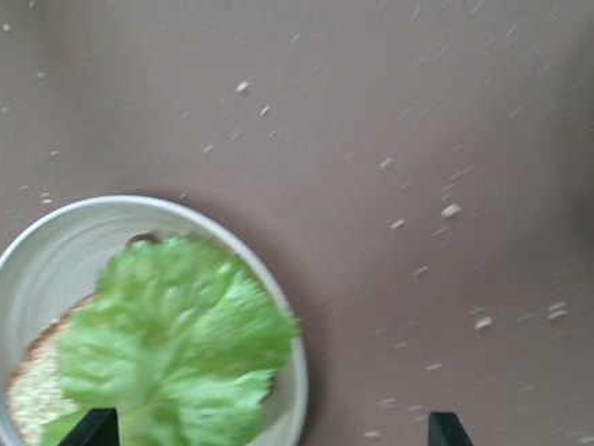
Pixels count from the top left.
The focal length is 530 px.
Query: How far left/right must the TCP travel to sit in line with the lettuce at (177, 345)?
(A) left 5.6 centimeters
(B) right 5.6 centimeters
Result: (A)
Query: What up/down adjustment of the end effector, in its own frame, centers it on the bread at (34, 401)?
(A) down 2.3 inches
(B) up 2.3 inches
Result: (A)
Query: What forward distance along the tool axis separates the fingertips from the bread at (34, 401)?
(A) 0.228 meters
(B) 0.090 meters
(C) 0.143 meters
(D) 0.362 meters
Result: (C)
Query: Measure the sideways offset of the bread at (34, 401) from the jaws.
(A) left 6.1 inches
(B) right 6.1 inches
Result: (A)
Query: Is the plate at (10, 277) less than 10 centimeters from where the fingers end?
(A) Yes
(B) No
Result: (B)
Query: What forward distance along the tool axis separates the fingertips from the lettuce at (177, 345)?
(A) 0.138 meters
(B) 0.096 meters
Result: (B)
